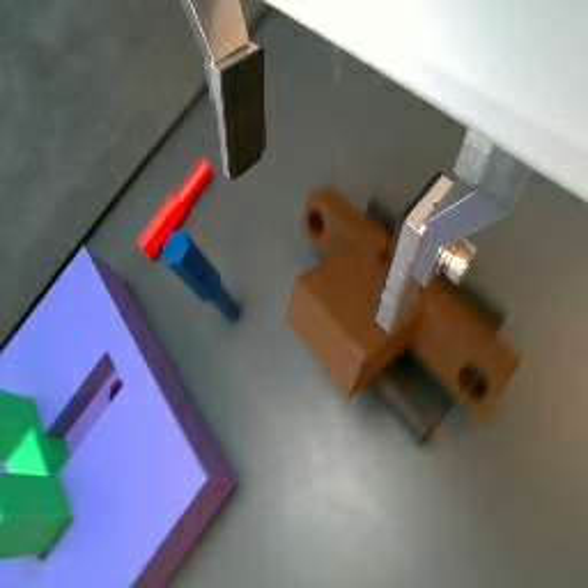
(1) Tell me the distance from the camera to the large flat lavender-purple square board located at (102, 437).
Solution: 28.9 cm
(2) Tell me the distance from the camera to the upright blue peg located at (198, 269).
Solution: 27.4 cm
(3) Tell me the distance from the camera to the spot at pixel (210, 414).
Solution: 32.6 cm
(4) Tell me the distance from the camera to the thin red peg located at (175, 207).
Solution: 38.9 cm
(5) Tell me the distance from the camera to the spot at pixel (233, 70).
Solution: 14.1 cm
